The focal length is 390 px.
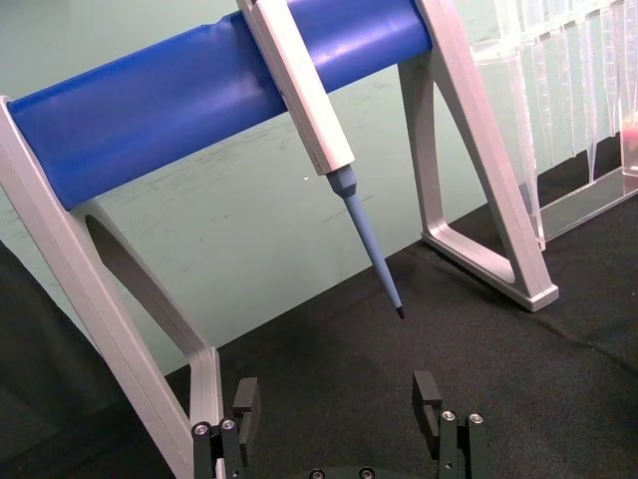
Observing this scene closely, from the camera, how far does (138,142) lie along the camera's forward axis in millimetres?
239

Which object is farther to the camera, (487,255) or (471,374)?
(487,255)

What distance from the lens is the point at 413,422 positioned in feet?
0.850

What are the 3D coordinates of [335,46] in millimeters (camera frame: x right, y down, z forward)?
(9, -120, 251)

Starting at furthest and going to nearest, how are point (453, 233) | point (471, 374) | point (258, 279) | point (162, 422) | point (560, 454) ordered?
point (258, 279) > point (453, 233) > point (471, 374) > point (162, 422) > point (560, 454)

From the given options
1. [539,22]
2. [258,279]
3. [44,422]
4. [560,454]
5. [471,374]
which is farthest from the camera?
[258,279]

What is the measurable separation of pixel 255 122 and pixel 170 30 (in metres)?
0.431

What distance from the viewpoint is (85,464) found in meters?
0.338

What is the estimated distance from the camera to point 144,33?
56.2 centimetres

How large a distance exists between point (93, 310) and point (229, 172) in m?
0.442

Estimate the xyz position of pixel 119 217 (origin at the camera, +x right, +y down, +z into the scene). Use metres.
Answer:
(-0.318, -0.026, 0.617)

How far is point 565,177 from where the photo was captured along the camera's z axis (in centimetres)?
46.3

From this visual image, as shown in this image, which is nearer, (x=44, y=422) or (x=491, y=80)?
(x=44, y=422)

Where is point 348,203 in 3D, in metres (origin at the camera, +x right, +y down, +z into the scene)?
(0.017, -0.019, 0.250)

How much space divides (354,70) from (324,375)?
0.775ft

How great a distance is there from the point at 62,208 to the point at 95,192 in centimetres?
2.1

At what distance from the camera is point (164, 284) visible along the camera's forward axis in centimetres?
67.0

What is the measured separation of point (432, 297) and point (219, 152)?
0.429 metres

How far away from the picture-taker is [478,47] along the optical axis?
0.326 metres

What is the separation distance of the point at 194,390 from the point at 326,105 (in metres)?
0.275

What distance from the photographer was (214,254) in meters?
0.683

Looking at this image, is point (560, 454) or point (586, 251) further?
point (586, 251)

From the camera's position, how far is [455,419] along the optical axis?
14.0 cm
